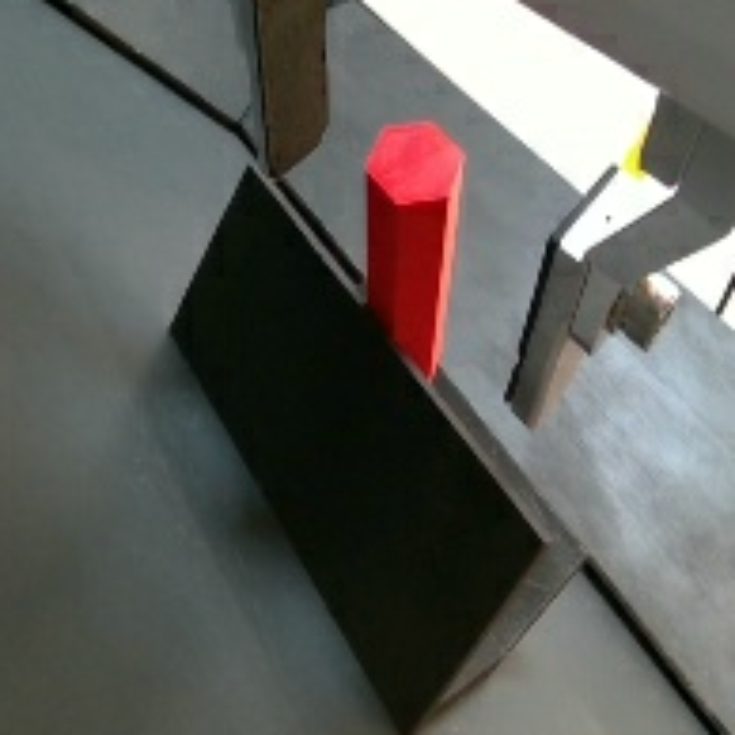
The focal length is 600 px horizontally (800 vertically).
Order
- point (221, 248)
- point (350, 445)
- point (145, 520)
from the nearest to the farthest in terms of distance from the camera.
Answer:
point (145, 520) → point (350, 445) → point (221, 248)

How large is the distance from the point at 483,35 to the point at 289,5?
54.0 centimetres

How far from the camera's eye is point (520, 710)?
18.2 centimetres

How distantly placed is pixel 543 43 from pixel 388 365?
0.539 meters

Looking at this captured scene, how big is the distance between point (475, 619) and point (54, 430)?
0.096 m

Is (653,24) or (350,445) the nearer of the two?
(653,24)

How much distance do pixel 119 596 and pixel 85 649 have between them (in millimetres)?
12

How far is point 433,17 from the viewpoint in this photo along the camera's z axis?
641 mm

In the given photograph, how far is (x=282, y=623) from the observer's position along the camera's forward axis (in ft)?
0.440

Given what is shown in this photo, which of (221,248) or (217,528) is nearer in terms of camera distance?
(217,528)

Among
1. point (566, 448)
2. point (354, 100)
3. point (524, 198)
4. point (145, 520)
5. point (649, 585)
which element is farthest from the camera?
point (354, 100)

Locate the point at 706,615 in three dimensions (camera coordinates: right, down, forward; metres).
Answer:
(0.186, 0.102, 0.323)

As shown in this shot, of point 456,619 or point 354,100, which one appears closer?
point 456,619

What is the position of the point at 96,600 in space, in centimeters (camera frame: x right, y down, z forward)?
(-4.8, 3.1, 10.4)

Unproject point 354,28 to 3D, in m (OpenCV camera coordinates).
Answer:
(-0.014, -0.258, 0.600)

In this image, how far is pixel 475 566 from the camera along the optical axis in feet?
0.433

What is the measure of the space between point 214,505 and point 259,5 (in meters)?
0.089

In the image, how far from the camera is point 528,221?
0.471 meters

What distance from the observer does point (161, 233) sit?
0.244 meters

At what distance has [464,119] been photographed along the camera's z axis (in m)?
0.533

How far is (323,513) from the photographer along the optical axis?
15.4 cm

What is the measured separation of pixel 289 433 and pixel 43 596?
0.074 meters

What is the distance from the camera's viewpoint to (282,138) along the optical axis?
15.4 centimetres
